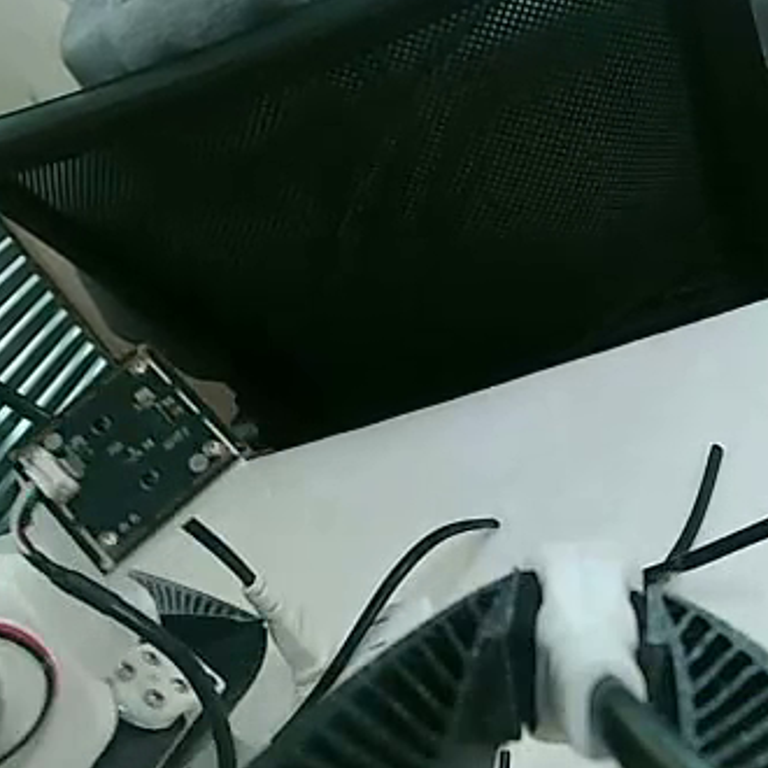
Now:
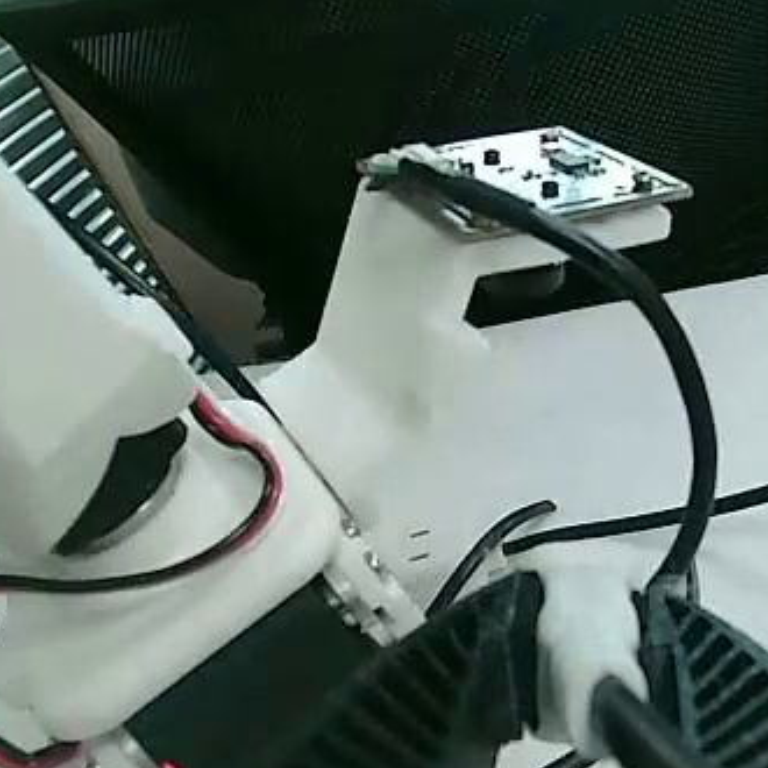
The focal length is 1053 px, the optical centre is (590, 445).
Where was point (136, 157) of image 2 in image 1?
[92, 276]
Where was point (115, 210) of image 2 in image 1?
[82, 327]
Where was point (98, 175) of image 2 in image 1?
[62, 295]
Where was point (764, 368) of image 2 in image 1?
[716, 410]
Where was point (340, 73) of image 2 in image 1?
[279, 173]
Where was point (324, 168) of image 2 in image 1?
[275, 265]
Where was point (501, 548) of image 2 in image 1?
hidden
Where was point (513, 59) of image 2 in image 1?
[444, 140]
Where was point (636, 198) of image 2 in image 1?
moved
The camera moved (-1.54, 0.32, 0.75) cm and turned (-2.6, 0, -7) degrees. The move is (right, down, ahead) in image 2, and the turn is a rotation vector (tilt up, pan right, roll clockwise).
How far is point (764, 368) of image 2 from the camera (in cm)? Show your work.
Same point in image 1: (716, 410)
Lens distortion: small
Corrected for the turn = (716, 410) rotated by (2.6, 0, 7) degrees = (723, 378)
Disparity in x = 723 - 764 = -41 px
Pixels from centre = 723 - 590 = 133 px
Depth = (focal length * move right - pixels from centre * move ahead) / disparity = (1053 * (-1.54) - 133 * 0.75) / (-41) = (-1621.62 - 99.75) / (-41) = -1721.37 / (-41) = 42.0 cm
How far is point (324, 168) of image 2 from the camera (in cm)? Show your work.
Same point in image 1: (275, 265)
Lens distortion: small
Corrected for the turn = (275, 265) rotated by (2.6, 0, 7) degrees = (299, 178)
Disparity in x = 299 - 324 = -25 px
Pixels from centre = 299 - 590 = -291 px
Depth = (focal length * move right - pixels from centre * move ahead) / disparity = (1053 * (-1.54) - (-291) * 0.75) / (-25) = (-1621.62 - (-218.25)) / (-25) = -1403.37 / (-25) = 56.1 cm
